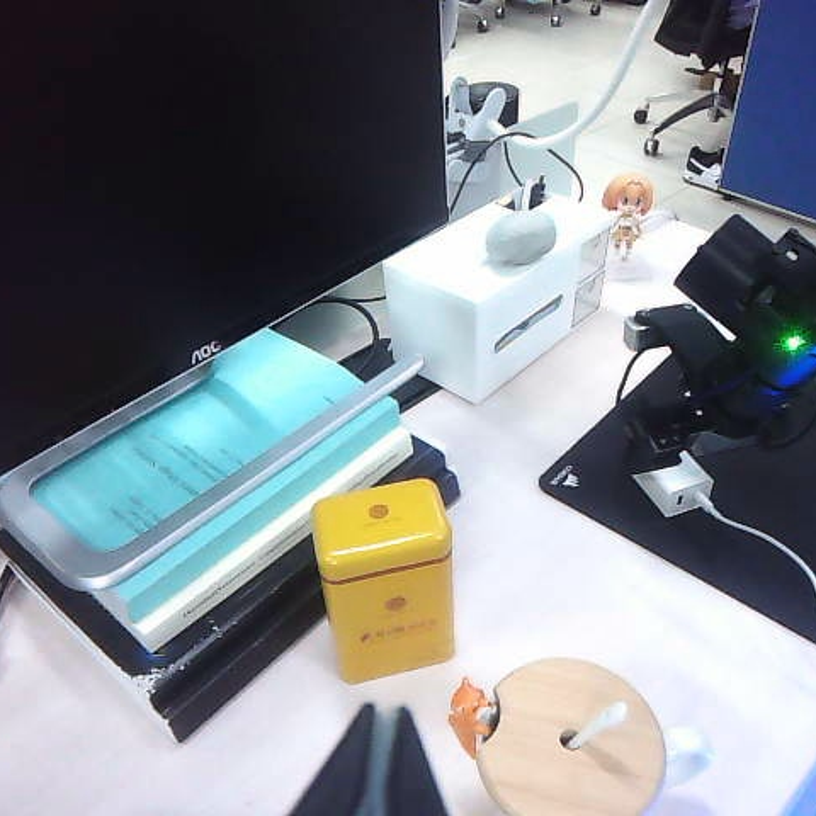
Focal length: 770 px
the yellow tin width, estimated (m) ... 0.081
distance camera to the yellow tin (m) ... 0.472
